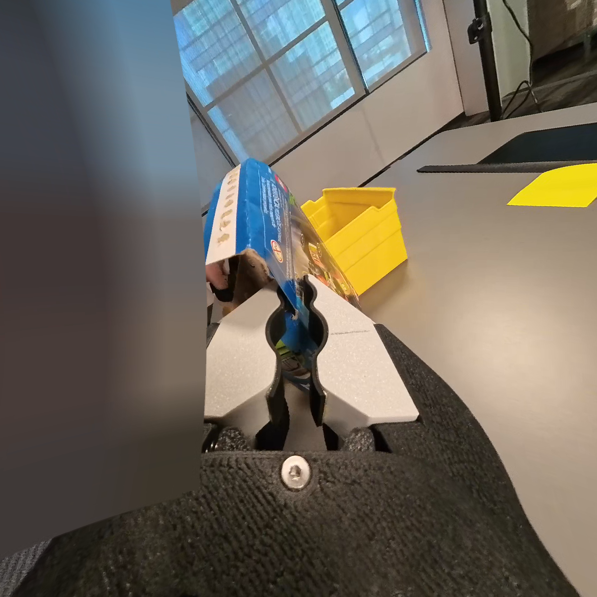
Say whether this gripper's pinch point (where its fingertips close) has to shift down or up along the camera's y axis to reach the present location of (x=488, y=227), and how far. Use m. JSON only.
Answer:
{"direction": "up", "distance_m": 0.076}

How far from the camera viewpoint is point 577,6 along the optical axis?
2.097m

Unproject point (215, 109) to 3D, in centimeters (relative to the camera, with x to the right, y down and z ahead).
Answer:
(-78.6, -179.0, 237.7)

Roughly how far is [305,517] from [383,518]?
1.4 centimetres

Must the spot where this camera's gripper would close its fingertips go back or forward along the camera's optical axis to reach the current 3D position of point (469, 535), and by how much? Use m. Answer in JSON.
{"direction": "back", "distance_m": 0.111}

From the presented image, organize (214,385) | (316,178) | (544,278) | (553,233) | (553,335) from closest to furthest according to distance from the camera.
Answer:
(214,385) < (553,335) < (544,278) < (553,233) < (316,178)

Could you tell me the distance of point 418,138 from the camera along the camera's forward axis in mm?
2792

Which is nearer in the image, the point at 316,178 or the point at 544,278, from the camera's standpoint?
the point at 544,278

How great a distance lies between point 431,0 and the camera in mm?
2330

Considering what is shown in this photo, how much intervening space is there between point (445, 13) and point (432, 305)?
3658 millimetres

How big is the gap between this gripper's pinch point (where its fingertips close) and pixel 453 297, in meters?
0.200

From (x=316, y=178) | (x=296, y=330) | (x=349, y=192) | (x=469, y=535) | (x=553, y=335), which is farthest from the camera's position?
(x=316, y=178)

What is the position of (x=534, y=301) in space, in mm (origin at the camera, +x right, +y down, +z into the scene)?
(205, 3, 217)

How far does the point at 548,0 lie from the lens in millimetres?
2183

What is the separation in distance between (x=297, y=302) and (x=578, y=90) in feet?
10.366

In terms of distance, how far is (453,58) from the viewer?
2.548m

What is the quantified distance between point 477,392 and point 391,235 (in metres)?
0.200

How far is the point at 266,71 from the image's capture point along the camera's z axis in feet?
7.703

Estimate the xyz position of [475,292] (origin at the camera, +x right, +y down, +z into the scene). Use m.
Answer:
(0.181, -0.006, 0.256)

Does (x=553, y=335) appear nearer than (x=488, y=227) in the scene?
Yes

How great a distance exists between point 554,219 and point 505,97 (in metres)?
3.563

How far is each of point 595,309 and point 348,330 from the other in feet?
0.743

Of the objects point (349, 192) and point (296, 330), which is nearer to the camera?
point (296, 330)

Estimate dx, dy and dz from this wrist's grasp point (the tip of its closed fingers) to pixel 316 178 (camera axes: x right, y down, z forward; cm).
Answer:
(19.1, -129.2, 256.7)

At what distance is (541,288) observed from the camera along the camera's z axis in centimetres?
22.2

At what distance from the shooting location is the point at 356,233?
295 millimetres

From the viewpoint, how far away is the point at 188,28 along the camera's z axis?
83.37 inches
